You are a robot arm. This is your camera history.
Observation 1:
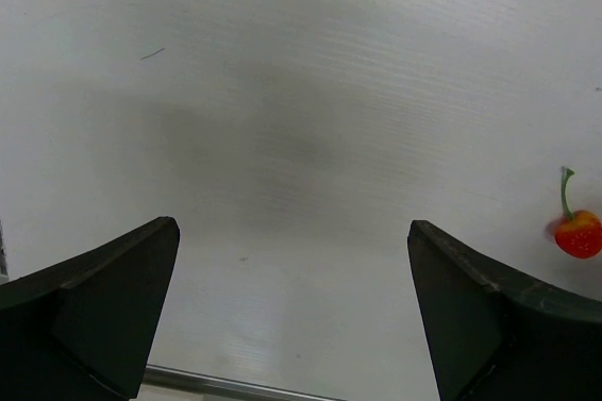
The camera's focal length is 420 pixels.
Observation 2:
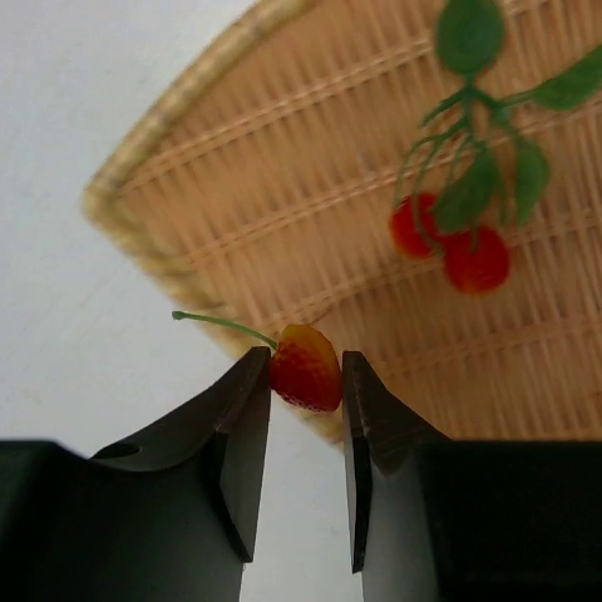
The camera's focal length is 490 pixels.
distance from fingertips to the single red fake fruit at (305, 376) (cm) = 1.6
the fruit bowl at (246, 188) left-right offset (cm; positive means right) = -2.5
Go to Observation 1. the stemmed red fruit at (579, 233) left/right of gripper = right
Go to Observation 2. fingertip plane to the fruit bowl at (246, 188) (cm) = 7.5
